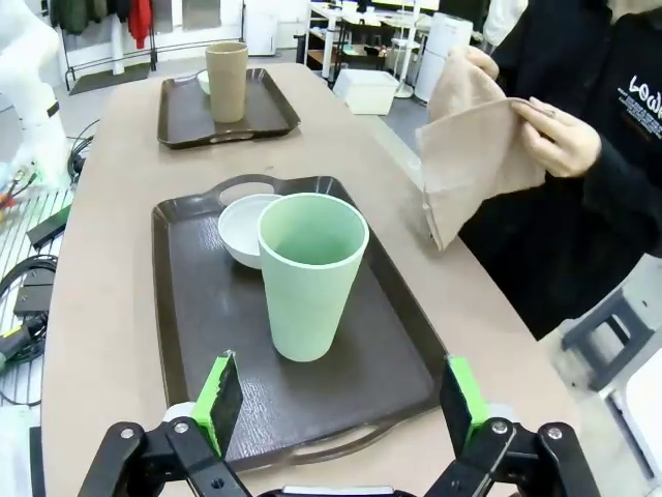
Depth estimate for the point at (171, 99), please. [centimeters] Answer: 81.1
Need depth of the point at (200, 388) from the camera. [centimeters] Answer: 34.5
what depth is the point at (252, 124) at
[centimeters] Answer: 73.5
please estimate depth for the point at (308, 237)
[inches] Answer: 13.3
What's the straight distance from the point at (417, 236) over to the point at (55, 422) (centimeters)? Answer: 53.2
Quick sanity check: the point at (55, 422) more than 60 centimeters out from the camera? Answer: No.
